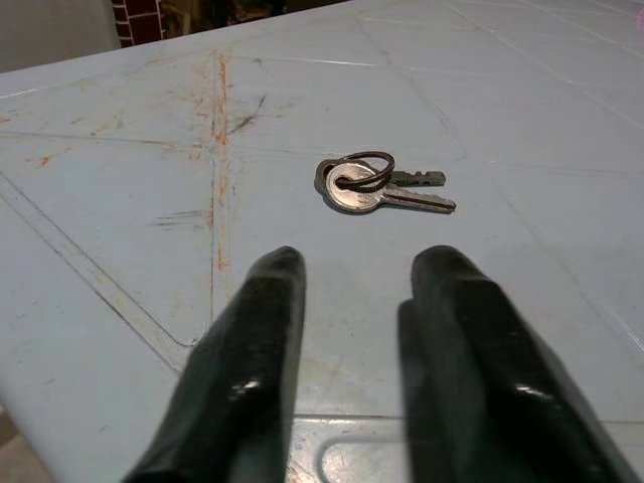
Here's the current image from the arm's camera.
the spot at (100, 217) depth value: 5.3 inches
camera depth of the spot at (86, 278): 4.5 inches
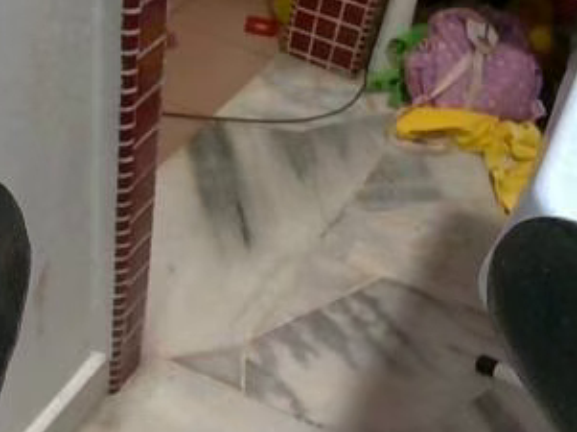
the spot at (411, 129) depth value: 58.1 inches
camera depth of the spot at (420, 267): 49.0 inches
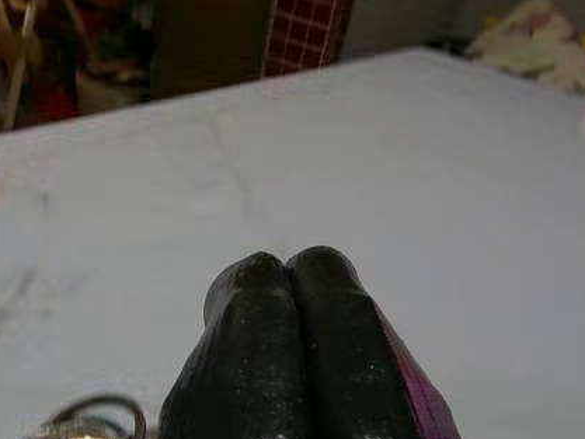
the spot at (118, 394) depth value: 5.8 inches
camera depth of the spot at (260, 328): 2.6 inches
